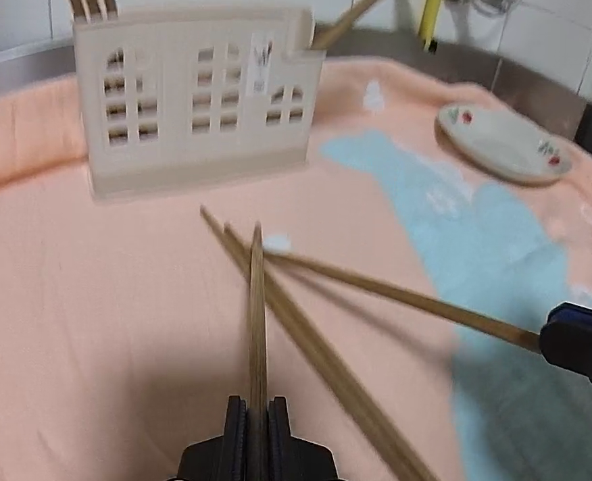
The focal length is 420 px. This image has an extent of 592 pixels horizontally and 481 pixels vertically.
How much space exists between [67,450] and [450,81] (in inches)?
24.57

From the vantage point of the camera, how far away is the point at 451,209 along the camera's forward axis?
0.360 meters

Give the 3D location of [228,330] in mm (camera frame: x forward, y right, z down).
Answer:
(216, -36, 48)

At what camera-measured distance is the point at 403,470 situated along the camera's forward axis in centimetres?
16.1

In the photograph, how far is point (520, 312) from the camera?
0.263 m

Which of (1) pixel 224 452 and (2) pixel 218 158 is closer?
(1) pixel 224 452

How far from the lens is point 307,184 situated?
13.92 inches

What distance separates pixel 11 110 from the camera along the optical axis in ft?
0.928

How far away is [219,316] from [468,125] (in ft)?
1.504

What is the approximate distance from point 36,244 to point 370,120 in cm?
39.4

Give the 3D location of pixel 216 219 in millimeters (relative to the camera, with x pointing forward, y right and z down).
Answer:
(296, -56, -16)

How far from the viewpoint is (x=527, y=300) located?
0.275 m

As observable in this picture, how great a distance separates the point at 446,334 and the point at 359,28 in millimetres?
373

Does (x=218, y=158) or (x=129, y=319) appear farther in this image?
(x=218, y=158)

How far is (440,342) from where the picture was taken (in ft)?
0.758

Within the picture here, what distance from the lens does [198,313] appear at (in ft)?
0.729

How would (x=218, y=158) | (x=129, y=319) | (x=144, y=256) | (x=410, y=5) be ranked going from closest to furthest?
(x=129, y=319) → (x=144, y=256) → (x=218, y=158) → (x=410, y=5)

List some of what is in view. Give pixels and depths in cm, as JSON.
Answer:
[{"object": "utensil holder", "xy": [196, 104], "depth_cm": 28.7}, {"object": "small plate", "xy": [503, 144], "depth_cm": 51.2}, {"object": "towel", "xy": [17, 307], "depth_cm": 20.4}]
